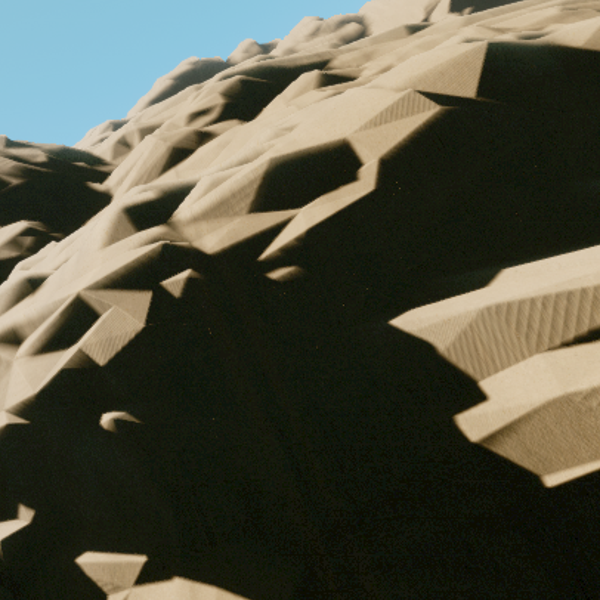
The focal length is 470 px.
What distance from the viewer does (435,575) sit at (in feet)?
12.9

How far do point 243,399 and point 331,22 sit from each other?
3454 inches

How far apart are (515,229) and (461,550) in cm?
292

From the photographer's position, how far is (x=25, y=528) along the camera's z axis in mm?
4678

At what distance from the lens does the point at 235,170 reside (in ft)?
19.1

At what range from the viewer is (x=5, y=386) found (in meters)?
5.07

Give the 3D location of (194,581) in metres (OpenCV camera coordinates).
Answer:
(-0.96, 2.51, 4.14)

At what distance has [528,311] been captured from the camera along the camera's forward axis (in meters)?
3.91

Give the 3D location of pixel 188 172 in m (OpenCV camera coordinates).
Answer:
(-2.62, -2.95, 10.63)

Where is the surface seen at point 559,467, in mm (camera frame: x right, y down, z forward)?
(1802, 1187, 3630)

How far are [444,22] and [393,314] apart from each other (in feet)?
35.7

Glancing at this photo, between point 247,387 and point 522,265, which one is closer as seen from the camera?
point 522,265

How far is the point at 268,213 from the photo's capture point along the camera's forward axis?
522 cm

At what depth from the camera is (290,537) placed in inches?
176

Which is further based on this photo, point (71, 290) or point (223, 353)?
point (71, 290)

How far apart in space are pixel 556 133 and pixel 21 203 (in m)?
12.3

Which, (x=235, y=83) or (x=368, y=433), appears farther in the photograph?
(x=235, y=83)

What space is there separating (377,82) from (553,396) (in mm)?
4453

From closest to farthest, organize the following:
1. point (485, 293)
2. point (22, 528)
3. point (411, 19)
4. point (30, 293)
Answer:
point (485, 293)
point (22, 528)
point (30, 293)
point (411, 19)

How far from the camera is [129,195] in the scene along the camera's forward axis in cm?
630

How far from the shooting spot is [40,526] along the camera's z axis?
4.76 metres

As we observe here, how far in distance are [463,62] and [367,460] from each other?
437 cm

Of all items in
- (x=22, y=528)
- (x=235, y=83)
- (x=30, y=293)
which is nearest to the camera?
(x=22, y=528)
